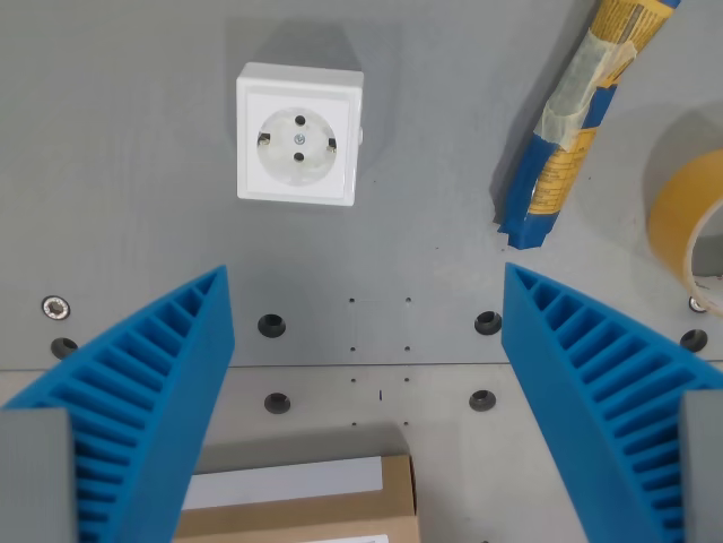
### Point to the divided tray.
I can't tell, because I don't see any divided tray.

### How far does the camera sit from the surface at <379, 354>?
Somewhere near 45.3 centimeters.

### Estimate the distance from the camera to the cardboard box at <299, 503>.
The camera is 45.6 centimeters from the cardboard box at <299, 503>.

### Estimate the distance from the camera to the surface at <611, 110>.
Somewhere near 38.4 centimeters.

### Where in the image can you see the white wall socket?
<299, 134>

